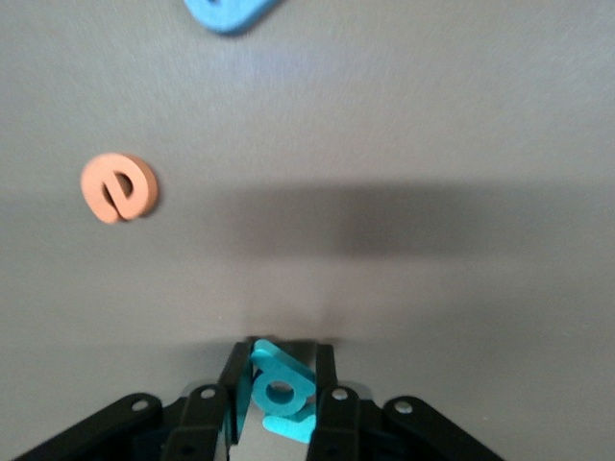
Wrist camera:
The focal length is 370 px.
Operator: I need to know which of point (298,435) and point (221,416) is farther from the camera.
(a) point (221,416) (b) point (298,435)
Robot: b
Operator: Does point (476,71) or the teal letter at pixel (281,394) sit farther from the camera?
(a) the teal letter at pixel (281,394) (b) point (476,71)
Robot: a
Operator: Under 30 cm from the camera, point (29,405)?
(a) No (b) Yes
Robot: b
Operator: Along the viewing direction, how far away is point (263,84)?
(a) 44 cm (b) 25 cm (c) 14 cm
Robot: c
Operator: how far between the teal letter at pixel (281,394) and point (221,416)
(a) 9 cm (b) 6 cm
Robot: b
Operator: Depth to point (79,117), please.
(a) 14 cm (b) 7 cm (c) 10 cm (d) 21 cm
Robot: a
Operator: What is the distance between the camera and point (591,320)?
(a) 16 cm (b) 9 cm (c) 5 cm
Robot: a
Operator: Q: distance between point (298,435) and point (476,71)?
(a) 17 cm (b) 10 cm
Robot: a
